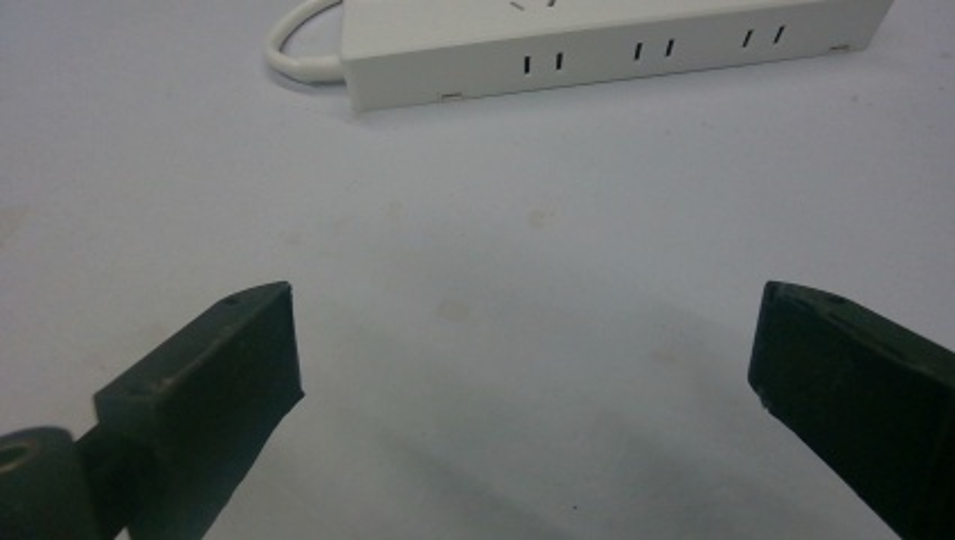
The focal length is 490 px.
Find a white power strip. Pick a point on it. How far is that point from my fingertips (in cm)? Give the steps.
Where the fingertips would meet: pixel (515, 297), depth: about 11.2 cm
White power strip: pixel (433, 50), depth: about 18.2 cm
Ahead = object depth - fingertip depth = 18.2 - 11.2 = 7.0 cm
Right of the fingertips: about -2.5 cm
Down from the fingertips: about -8.8 cm
Straight-line distance = sqrt(ahead^2 + right^2 + down^2) = sqrt(7.0^2 + (-2.5)^2 + (-8.8)^2) = 11.5 cm
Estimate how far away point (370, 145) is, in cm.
18.8
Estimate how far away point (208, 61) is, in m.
0.231
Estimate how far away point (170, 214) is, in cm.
17.3
